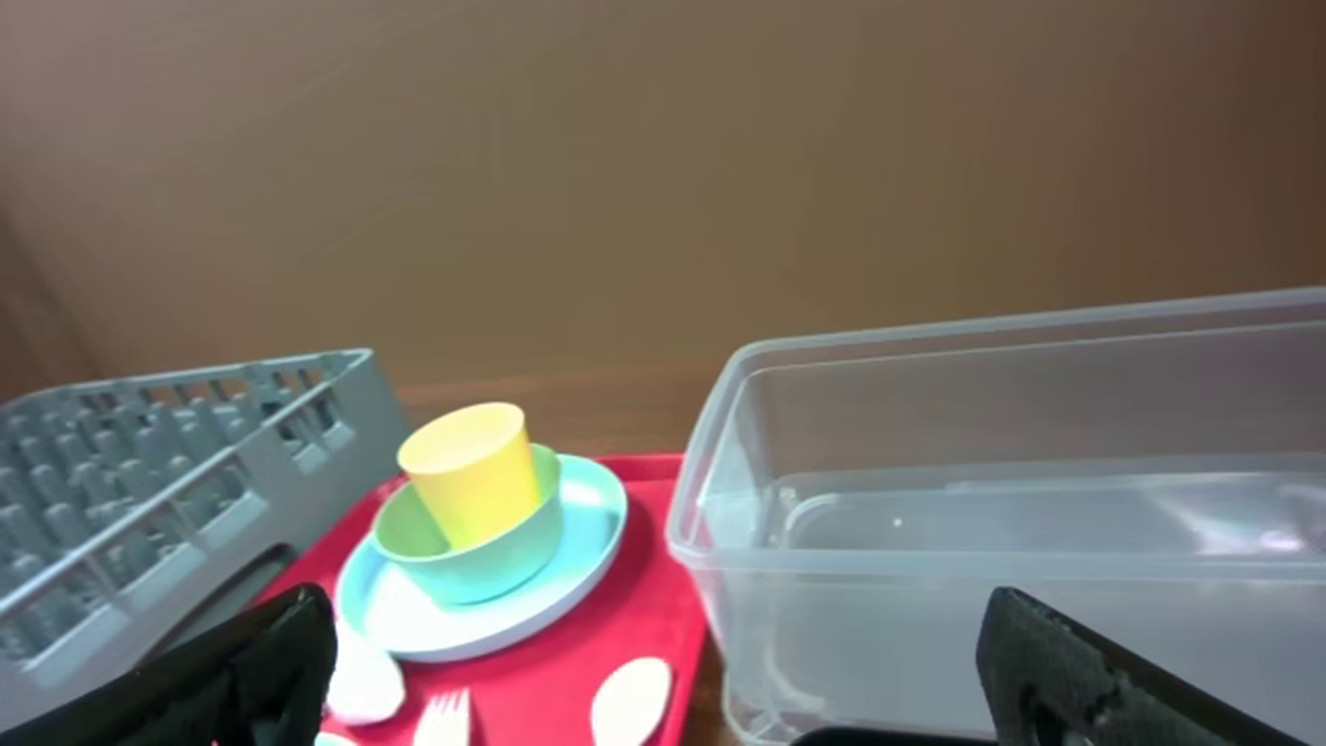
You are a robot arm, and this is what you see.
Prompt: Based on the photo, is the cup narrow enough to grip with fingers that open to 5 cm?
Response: Nope

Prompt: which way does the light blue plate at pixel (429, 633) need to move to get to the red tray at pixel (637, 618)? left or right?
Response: Right

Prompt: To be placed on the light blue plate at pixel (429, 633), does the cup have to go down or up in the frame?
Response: Down

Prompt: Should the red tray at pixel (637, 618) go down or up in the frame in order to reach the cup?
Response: Up

